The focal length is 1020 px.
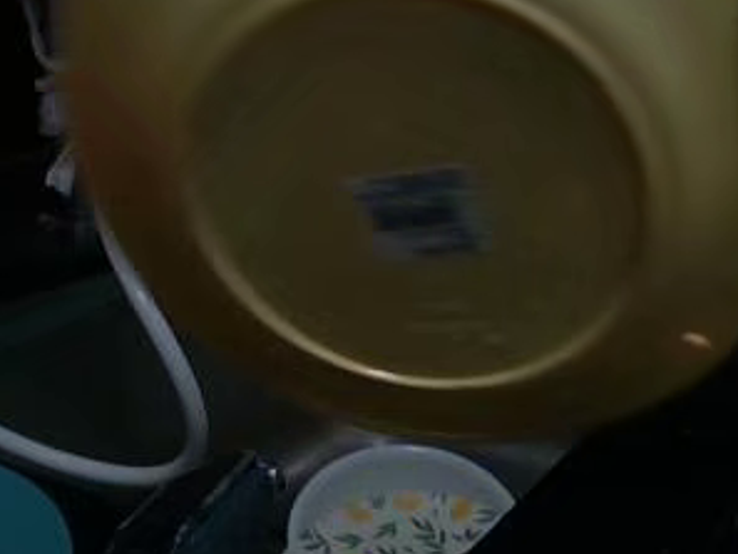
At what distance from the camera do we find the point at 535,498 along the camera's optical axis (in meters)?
0.351

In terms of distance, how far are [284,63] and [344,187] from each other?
41mm

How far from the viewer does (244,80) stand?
303 mm

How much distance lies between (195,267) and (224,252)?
1.3cm

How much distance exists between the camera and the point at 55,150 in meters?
0.772

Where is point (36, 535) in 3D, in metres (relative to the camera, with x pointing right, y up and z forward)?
(-0.105, -0.082, 0.333)

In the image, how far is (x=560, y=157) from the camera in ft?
0.961

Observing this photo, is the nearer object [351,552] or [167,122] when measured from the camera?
[167,122]

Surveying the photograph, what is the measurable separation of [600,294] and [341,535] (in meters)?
0.403

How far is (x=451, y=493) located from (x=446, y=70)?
45.7 cm

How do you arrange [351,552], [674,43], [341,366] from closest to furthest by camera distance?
[674,43] < [341,366] < [351,552]

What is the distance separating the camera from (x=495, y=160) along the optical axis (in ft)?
0.981

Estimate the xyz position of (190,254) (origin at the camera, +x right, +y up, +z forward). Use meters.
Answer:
(-0.057, 0.007, 0.339)

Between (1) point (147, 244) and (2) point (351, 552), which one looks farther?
(2) point (351, 552)

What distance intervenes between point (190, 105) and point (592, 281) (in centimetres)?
13.2

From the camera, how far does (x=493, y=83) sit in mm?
287

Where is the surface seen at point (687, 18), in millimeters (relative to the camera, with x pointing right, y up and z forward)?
(90, 74, 281)

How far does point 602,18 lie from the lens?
0.275 meters

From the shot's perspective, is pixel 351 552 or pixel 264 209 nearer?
pixel 264 209

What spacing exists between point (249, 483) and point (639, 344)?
242 millimetres

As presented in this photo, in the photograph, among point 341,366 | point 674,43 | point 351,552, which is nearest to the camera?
point 674,43

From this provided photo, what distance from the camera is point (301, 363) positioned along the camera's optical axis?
0.350 metres

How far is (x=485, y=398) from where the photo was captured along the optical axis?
34.4cm
